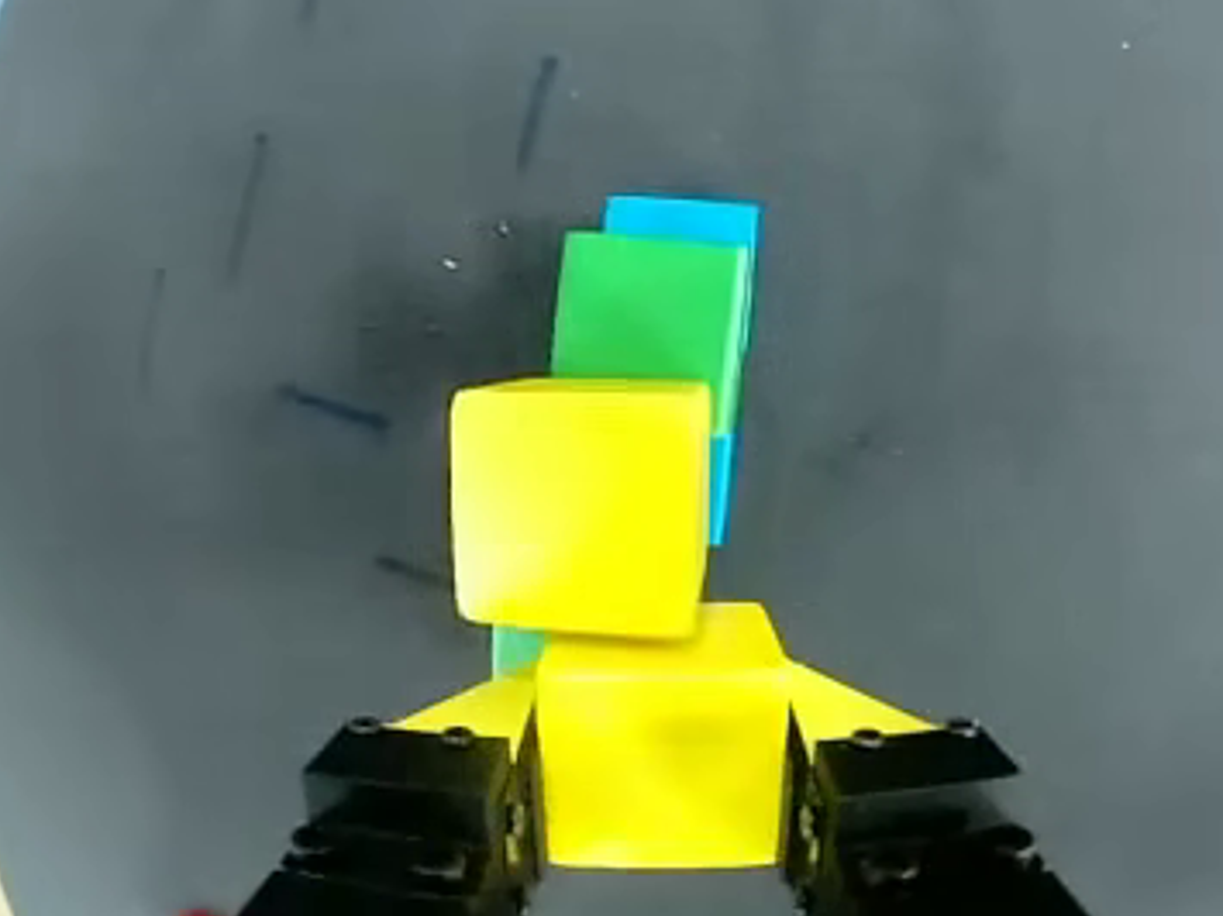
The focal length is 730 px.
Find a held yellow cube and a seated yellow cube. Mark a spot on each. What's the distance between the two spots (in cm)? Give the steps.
Held yellow cube: pixel (659, 766), depth ≈ 8.4 cm
Seated yellow cube: pixel (577, 507), depth ≈ 8.6 cm
Offset across the image ≈ 3.5 cm
Depth offset = 8.6 − 8.4 = 0.2 cm
Straight-line distance = √(offset across the image² + depth offset²) = √(3.5² + 0.2²) = 3.5 cm
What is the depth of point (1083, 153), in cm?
15.9
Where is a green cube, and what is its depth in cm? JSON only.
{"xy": [659, 315], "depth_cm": 11.4}
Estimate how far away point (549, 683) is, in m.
0.09
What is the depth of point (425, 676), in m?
0.18
